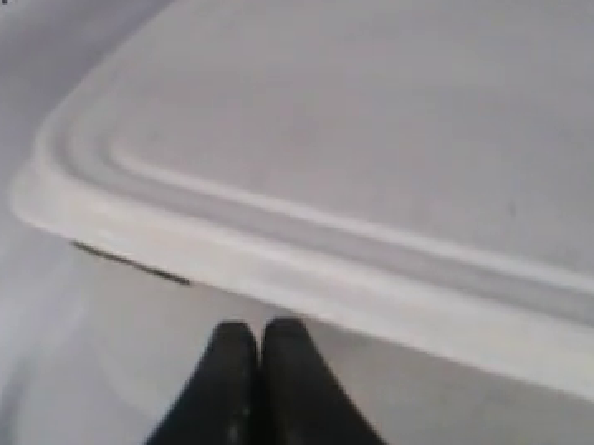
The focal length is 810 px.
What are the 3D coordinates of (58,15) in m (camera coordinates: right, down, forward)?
(-0.070, -0.061, 0.235)

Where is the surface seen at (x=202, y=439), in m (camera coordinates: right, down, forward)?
(-0.010, 0.022, 0.085)

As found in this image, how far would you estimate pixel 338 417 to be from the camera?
3.59 inches

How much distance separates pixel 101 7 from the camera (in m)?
0.254

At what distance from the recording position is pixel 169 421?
0.291ft

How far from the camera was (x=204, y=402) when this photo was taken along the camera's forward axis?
0.303 feet

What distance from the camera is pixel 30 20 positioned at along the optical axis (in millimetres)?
224

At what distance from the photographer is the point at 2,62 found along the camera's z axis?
21.6cm

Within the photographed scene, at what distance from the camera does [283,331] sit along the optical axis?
0.112 metres

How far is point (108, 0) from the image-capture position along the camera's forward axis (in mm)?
257

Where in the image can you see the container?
(449,146)
